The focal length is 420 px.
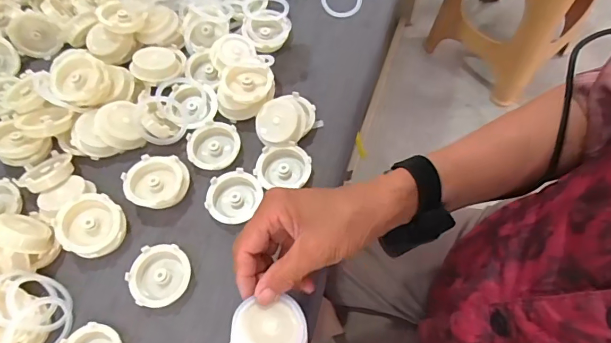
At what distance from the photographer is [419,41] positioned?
1447 mm

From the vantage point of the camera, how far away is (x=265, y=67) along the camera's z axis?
1.582 feet

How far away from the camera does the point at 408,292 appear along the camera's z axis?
517 mm

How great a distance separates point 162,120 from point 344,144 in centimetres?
20.8

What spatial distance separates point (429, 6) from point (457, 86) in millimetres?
399

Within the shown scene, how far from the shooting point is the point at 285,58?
532mm

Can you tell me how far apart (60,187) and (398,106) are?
1.08m

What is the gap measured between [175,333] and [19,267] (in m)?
0.16

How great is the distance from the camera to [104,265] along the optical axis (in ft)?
1.39

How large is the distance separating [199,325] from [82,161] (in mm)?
231

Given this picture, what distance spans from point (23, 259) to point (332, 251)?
29.6cm

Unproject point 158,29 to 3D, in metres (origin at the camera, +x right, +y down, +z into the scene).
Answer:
(-0.184, -0.178, 0.532)

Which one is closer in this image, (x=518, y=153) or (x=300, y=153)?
(x=518, y=153)

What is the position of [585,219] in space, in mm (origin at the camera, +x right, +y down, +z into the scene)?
(168, 29, 254)

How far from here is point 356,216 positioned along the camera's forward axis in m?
0.32

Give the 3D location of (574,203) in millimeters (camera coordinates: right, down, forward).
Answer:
(171, 20, 270)

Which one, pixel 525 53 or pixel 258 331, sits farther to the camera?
pixel 525 53

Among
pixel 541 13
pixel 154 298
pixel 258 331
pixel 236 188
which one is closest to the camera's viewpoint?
pixel 258 331

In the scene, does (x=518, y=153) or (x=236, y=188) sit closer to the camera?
(x=518, y=153)

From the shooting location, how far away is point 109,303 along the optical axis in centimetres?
41.0

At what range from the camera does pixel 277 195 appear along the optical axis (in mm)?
331

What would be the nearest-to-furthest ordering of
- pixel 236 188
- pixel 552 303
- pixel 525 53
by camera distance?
1. pixel 552 303
2. pixel 236 188
3. pixel 525 53

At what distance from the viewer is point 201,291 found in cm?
41.4
